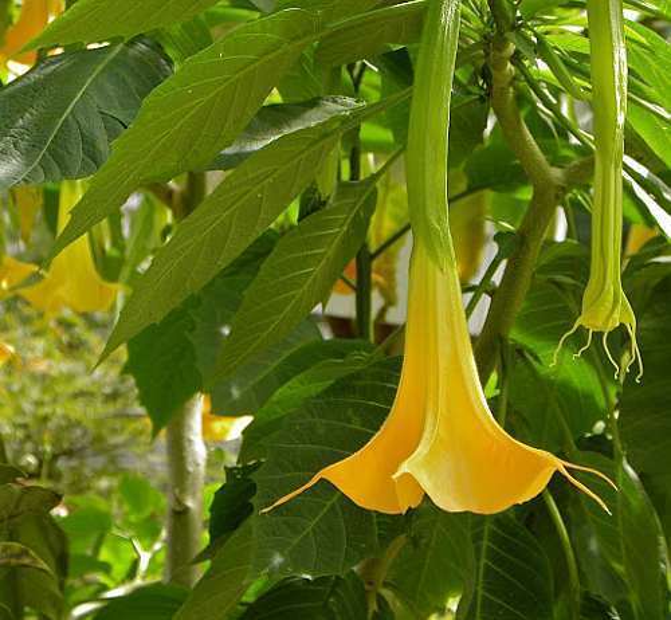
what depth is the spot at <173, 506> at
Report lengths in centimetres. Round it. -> about 162 cm
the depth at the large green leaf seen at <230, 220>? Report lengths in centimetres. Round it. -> about 101 cm
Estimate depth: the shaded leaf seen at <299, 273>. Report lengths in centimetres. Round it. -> about 111 cm
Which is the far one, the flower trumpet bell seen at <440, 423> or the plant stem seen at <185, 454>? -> the plant stem
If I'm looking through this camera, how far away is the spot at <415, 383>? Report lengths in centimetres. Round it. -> about 84 cm
